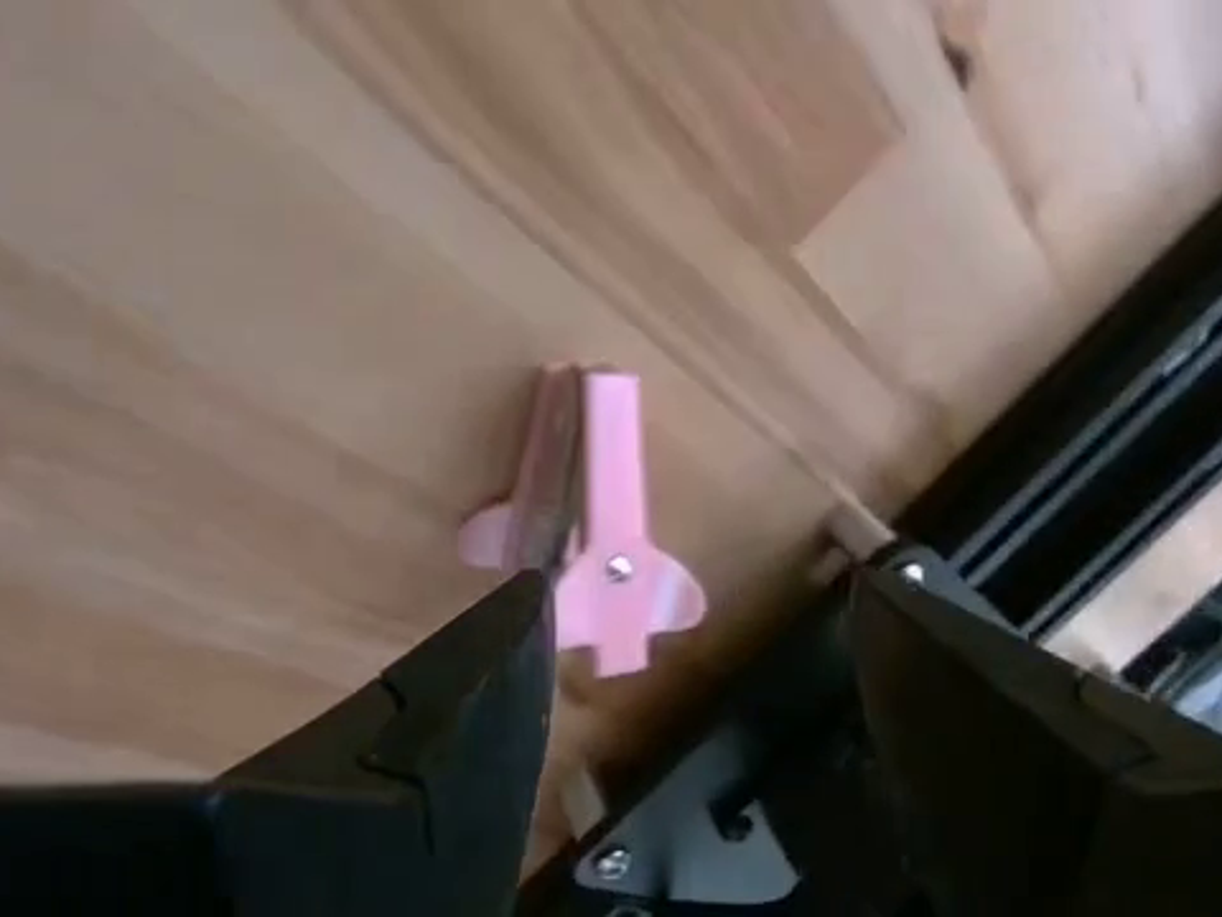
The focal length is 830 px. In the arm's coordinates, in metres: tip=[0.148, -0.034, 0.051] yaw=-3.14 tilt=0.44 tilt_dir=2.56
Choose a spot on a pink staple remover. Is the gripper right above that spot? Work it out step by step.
Pink staple remover: pixel (596, 526)
Spot straight below the gripper: (597, 416)
Error right in the picture ≈ -0.004 m
Error up in the picture ≈ -0.016 m
Picture right, in the arm's axes = (cos(yaw), sin(yaw)) = (cos(-3.14), sin(-3.14)) = (-1.000, -0.002)
Picture up, in the arm's axes = (-sin(yaw), cos(yaw)) = (0.002, -1.000)
Move = error right · picture right + error up · picture up = -0.004 · (-1.000, -0.002) + (-0.016) · (0.002, -1.000) = (0.004, 0.016) m
Target = tip + move = (0.148, -0.034) + (0.004, 0.016) = (0.152, -0.018) m
Distance to move = √(0.004² + 0.016²) = 0.016 m
Lined up (within 0.02 m)? 0.016 < 0.02, so yes
